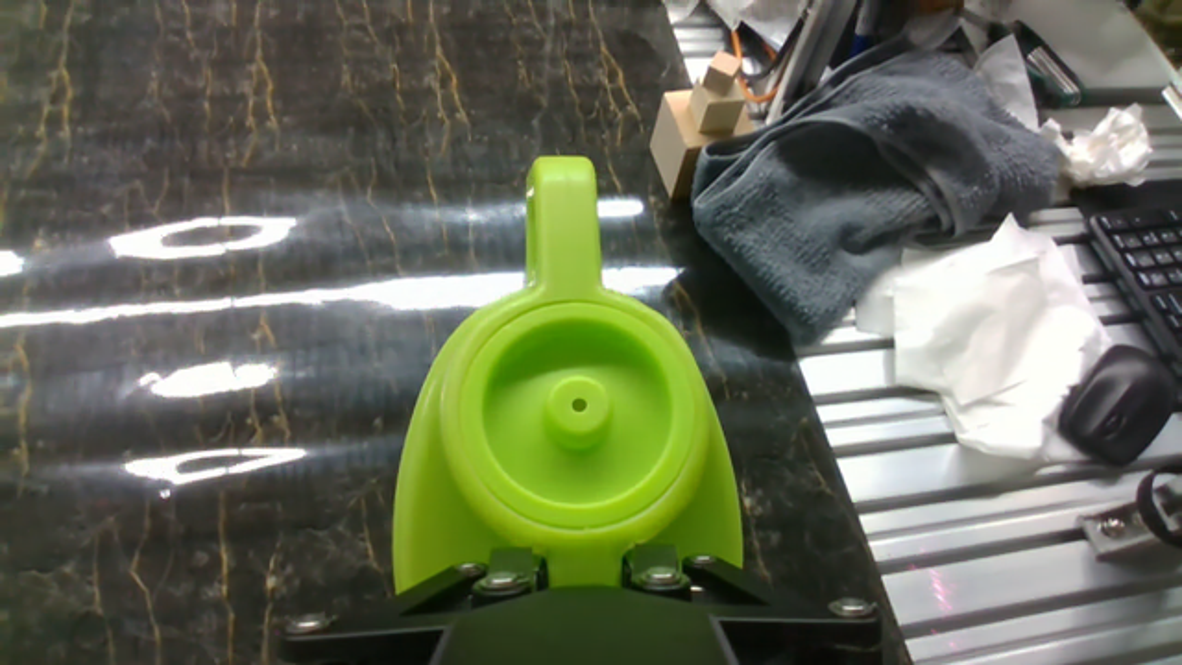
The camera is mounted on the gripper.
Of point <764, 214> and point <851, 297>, point <764, 214> is higher.
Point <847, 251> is 29mm above the work surface.
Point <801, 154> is 66mm above the work surface.
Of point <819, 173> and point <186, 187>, point <186, 187> is lower.
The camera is 507mm above the work surface.
